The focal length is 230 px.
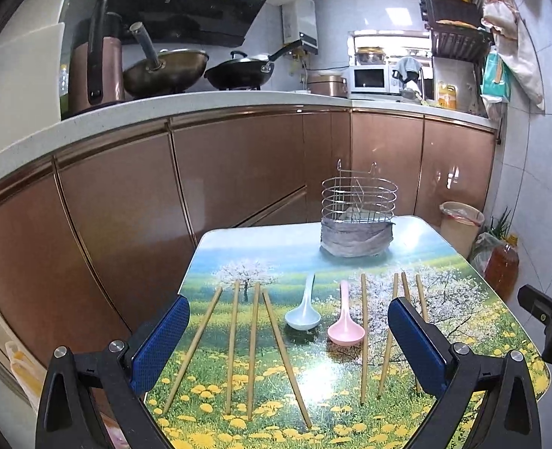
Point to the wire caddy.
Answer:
(358, 206)

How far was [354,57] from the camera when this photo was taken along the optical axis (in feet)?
4.967

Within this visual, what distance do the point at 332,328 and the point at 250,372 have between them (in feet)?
0.404

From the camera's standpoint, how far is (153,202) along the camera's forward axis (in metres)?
0.456

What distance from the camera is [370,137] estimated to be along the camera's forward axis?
4.141 feet

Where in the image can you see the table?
[455,250]

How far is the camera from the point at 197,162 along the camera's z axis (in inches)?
20.76

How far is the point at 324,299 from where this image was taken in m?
0.361

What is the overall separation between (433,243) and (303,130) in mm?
645

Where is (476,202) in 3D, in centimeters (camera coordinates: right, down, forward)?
(116.8, -13.3, 99.5)

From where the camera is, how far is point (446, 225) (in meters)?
0.992

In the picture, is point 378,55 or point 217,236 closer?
point 217,236

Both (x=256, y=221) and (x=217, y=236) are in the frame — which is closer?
(x=217, y=236)

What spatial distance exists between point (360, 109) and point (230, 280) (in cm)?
126.9

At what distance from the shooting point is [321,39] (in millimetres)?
1537

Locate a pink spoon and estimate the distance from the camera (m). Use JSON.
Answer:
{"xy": [345, 324], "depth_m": 0.296}

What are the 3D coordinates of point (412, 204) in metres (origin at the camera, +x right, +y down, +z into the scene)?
(0.843, -0.130, 1.267)

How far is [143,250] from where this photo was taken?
0.454m

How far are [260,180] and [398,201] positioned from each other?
1008 millimetres

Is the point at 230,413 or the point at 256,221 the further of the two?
the point at 256,221

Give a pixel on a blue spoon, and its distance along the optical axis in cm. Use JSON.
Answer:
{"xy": [304, 311], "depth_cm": 32.5}
